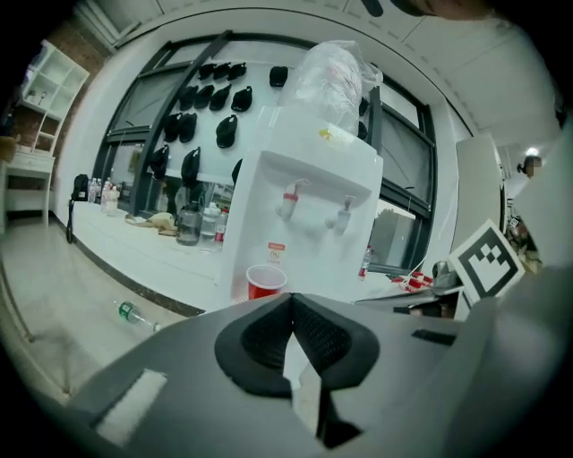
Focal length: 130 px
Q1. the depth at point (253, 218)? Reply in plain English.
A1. I'd say 24.9 cm.

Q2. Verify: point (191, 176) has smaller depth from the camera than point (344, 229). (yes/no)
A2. No.

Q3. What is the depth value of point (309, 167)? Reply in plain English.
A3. 24.1 cm from the camera.

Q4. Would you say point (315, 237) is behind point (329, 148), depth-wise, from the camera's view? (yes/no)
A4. Yes.

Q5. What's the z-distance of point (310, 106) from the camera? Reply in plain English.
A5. Estimated at 27.9 cm.

